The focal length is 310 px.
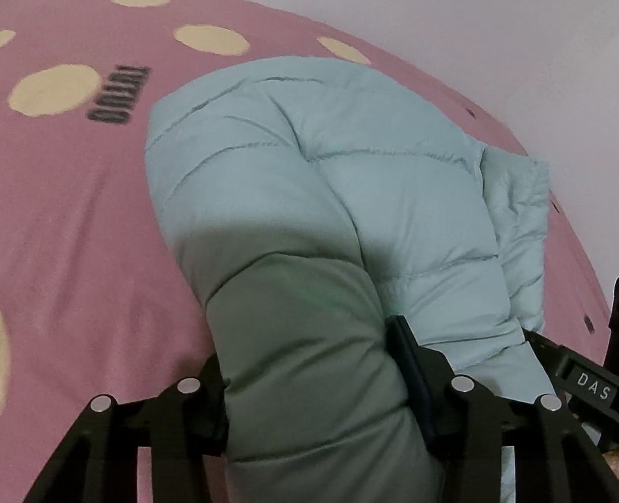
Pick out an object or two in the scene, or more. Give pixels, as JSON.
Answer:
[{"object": "puffer jacket", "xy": [328, 206]}]

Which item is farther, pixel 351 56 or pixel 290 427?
pixel 351 56

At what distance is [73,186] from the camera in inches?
6.18

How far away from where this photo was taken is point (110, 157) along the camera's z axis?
18.0 centimetres

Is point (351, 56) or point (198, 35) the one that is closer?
point (198, 35)

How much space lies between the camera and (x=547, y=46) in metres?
0.52

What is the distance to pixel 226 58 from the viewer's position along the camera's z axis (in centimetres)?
30.6

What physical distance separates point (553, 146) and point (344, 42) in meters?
0.74

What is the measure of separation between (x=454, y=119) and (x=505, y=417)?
603mm

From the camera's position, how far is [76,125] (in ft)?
0.59

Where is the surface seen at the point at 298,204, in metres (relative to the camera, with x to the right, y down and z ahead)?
(-0.004, -0.017, 0.114)

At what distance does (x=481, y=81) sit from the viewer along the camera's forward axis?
2.153ft

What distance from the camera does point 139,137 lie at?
0.657 ft

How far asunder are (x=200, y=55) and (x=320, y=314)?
1.129 ft

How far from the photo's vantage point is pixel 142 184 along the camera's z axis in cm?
18.2

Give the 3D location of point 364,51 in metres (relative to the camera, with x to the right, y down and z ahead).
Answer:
(0.104, -0.403, 0.523)

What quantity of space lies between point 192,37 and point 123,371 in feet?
1.26

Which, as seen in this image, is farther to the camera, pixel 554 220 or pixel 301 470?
pixel 554 220
